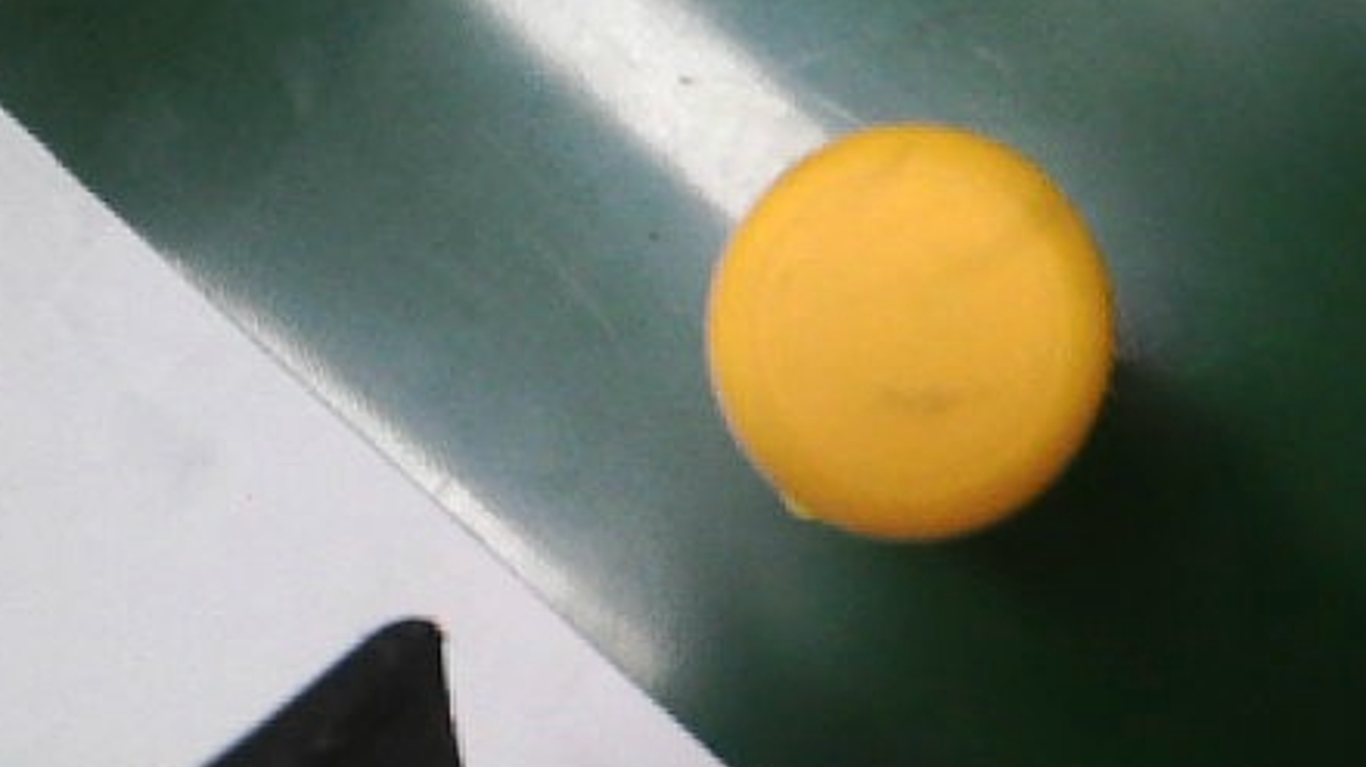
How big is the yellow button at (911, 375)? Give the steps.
Physical size ≈ 3.5 cm
Edge pixels: (911, 125), (911, 538)
Apparent size = 538 - 125 = 413 px
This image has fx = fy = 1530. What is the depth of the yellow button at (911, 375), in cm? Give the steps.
Distance = focal length × physical size / apparent size = 1530 × 3.5 / 413 = 13.0 cm
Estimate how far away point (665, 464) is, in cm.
21.4
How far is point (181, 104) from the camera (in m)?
0.224
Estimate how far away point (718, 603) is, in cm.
21.2
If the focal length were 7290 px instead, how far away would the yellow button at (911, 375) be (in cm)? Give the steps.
Distance = focal length × physical size / apparent size = 7290 × 3.5 / 413 = 61.8 cm
